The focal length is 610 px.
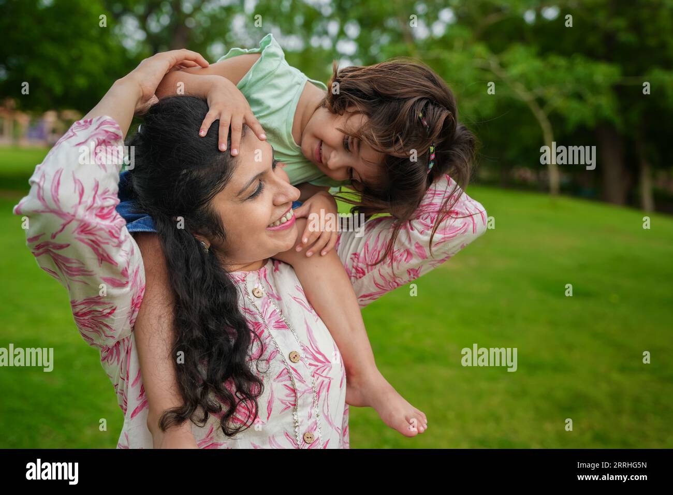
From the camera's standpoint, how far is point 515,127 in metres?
23.5

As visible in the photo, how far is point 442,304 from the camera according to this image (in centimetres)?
791

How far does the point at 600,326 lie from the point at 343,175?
603cm

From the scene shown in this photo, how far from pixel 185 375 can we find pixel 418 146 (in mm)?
1035

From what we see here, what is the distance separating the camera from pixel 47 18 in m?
13.9

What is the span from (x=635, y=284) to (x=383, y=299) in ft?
13.2

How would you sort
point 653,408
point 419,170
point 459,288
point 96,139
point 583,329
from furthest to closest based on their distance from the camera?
point 459,288 > point 583,329 > point 653,408 > point 419,170 > point 96,139

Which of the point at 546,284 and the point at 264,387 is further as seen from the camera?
the point at 546,284

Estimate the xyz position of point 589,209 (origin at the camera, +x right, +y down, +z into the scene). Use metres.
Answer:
(6.67, -0.99, 16.09)

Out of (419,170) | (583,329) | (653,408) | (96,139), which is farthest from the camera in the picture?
(583,329)

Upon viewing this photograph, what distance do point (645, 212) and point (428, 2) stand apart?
9.26 m

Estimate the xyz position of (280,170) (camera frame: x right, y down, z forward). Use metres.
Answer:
(-0.15, -0.21, 1.67)

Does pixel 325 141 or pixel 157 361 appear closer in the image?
pixel 157 361

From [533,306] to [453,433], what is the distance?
3593 mm

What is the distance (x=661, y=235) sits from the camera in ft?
43.7

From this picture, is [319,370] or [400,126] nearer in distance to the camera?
[319,370]

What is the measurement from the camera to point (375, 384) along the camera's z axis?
1.96m

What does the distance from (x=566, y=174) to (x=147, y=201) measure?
105 ft

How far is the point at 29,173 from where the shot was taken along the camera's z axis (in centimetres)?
2178

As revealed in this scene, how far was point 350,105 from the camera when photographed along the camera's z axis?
217 cm

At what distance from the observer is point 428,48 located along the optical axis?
15500 millimetres

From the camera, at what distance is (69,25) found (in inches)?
557

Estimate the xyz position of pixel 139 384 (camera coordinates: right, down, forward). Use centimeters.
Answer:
(-49, 34, 153)
